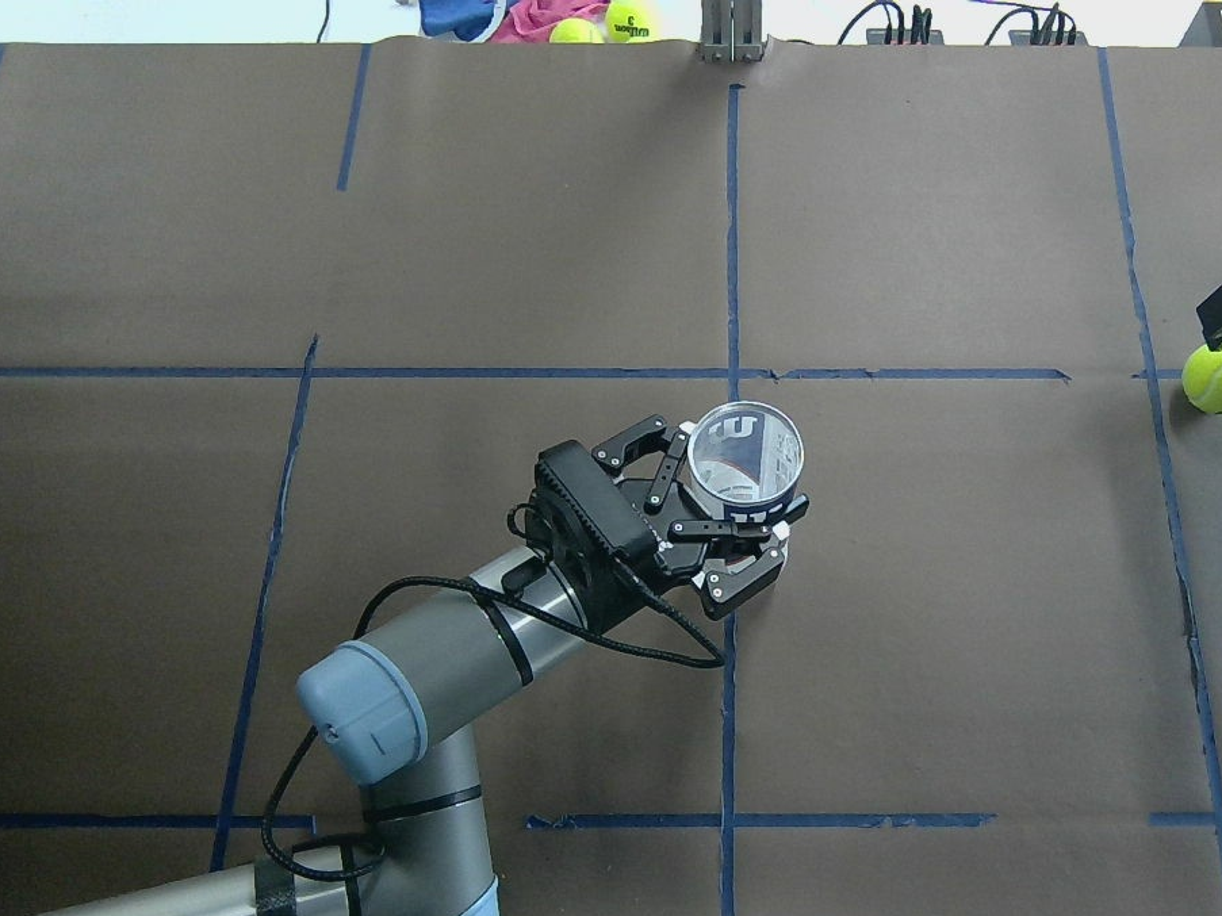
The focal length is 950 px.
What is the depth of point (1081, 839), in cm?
75.4
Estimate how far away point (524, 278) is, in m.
0.935
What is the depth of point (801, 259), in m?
0.944
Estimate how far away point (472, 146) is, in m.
0.987
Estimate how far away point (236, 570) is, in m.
0.825
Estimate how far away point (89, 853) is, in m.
0.739
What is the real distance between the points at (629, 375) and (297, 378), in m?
0.314
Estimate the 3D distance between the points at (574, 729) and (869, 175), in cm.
62.1
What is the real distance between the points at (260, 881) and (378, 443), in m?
0.415
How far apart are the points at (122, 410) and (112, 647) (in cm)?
22.6
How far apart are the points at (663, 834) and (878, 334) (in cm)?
49.2
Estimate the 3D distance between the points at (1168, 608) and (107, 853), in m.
0.886
